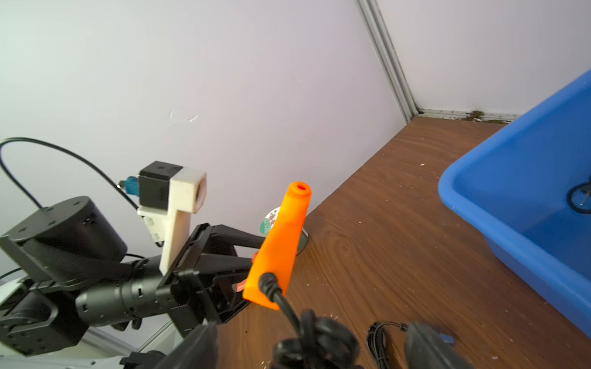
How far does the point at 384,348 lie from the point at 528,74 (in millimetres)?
463

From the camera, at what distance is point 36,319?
235mm

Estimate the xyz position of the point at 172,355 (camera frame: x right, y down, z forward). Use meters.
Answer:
(-0.035, 0.046, 0.069)

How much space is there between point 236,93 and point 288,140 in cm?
16.2

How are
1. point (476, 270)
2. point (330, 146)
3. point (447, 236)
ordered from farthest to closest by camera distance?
1. point (330, 146)
2. point (447, 236)
3. point (476, 270)

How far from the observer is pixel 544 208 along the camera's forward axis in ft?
0.98

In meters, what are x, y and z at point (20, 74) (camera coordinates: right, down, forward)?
(-0.481, -0.178, 0.455)

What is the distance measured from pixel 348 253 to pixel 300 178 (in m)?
0.26

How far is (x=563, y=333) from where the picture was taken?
22.9 cm

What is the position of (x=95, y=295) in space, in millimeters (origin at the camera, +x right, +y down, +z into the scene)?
(-195, 102, 240)

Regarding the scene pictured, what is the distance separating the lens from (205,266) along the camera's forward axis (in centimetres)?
21.8

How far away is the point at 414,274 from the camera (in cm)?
37.2

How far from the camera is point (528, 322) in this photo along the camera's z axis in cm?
25.1

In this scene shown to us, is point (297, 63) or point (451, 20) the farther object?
point (297, 63)

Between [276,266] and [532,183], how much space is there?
325 mm

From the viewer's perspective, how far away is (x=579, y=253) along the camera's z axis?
10.07 inches

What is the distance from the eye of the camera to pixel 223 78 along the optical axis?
1.845ft

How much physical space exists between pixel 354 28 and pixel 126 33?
492 millimetres

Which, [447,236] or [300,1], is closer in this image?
[447,236]

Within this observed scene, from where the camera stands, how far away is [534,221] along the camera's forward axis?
300 mm

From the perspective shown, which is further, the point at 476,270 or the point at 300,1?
the point at 300,1

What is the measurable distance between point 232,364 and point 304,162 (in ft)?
1.52

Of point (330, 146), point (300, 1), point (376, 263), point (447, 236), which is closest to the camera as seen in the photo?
point (447, 236)
